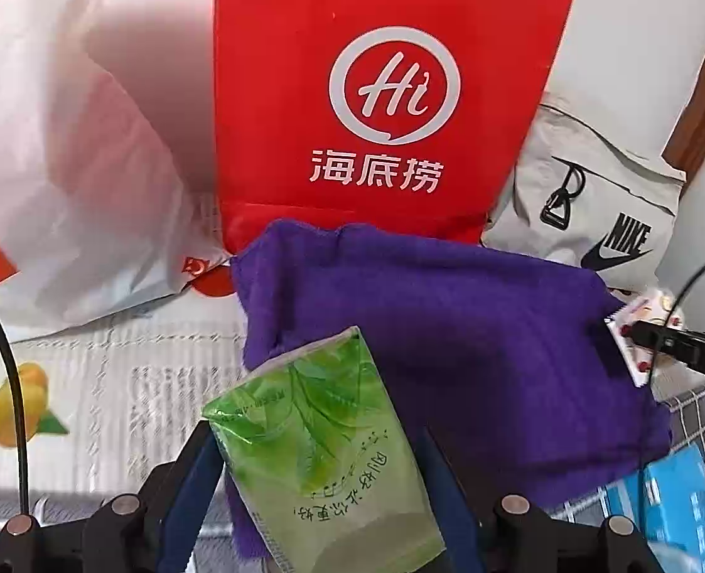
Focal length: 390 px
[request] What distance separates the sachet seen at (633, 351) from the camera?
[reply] It's about 246 mm away.
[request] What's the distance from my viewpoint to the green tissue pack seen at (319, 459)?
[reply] Estimated at 95 mm.
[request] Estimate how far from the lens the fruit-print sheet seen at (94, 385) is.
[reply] 207 mm or so.
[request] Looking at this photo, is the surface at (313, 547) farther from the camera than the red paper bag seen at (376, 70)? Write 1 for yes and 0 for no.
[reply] 0
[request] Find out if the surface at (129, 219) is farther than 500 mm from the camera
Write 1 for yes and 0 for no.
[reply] 0
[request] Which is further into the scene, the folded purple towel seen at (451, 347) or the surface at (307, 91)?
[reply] I think the folded purple towel seen at (451, 347).
